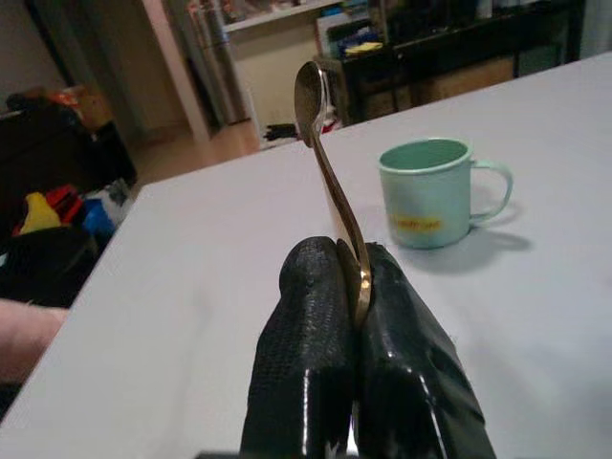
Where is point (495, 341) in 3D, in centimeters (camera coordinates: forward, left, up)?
(26.3, -12.7, -7.4)

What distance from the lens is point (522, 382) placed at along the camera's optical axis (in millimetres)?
235

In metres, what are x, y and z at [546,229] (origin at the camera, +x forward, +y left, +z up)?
(0.349, -0.214, 0.002)

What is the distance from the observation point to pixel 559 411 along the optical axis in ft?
0.71

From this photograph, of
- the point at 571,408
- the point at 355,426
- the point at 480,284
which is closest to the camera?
the point at 355,426

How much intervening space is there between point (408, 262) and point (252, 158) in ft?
1.57

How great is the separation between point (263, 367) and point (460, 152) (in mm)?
331

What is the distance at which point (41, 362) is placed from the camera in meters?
0.36

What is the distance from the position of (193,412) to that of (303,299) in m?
0.24

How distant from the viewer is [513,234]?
0.35 m

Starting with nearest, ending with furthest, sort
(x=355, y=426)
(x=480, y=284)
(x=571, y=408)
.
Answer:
(x=355, y=426)
(x=571, y=408)
(x=480, y=284)

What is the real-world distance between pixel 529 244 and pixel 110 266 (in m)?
0.48

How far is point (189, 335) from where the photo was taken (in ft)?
1.12

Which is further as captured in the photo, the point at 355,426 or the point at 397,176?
the point at 397,176

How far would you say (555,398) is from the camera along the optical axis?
0.22m

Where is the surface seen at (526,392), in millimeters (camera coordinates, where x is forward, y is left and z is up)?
(229, -128, -95)

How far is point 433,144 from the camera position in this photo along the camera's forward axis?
370mm

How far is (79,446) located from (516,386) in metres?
0.29

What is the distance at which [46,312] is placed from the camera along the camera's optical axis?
2.263 feet

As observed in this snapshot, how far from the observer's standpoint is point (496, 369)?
0.806 feet

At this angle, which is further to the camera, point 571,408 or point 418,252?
point 418,252

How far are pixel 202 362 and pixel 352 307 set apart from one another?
0.892ft

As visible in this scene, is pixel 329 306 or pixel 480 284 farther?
pixel 480 284
